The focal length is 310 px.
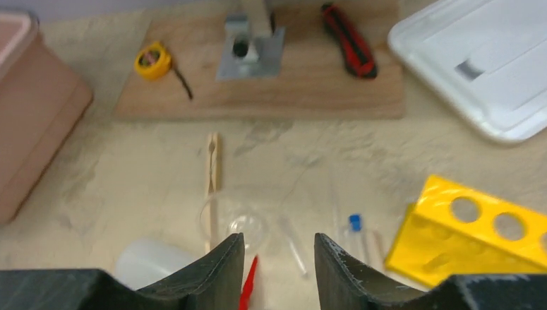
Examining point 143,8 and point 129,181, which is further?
point 143,8

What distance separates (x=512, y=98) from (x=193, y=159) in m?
0.411

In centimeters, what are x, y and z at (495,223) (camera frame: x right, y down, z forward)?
(17.5, 5.4, 23.1)

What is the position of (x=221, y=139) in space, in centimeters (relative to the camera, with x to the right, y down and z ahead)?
(-7.4, -2.2, 43.9)

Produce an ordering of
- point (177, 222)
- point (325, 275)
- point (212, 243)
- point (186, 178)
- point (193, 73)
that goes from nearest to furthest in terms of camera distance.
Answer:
point (325, 275) < point (212, 243) < point (177, 222) < point (186, 178) < point (193, 73)

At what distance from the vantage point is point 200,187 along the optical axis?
0.412m

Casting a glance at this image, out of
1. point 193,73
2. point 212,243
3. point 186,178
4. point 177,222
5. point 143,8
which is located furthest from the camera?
point 143,8

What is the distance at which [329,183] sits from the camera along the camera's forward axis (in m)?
0.371

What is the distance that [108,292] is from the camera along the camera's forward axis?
0.038 meters

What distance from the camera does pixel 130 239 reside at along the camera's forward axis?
40.1cm

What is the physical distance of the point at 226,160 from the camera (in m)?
0.421

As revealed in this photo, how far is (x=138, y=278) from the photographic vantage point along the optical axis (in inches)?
12.57

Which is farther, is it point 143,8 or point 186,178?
point 143,8

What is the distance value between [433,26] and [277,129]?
26.1cm

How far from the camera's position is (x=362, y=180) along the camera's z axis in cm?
36.3

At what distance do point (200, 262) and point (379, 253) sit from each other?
26.8 cm

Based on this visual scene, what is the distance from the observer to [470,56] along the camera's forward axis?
0.393 meters

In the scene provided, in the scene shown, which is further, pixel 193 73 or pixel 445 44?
pixel 193 73

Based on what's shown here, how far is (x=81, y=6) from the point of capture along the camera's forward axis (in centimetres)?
65.6

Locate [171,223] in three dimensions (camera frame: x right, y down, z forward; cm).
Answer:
(-13.3, 8.9, 39.8)

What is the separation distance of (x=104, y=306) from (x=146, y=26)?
66.7 cm

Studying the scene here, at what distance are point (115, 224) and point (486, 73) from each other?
52.3 cm

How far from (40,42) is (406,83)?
508 mm
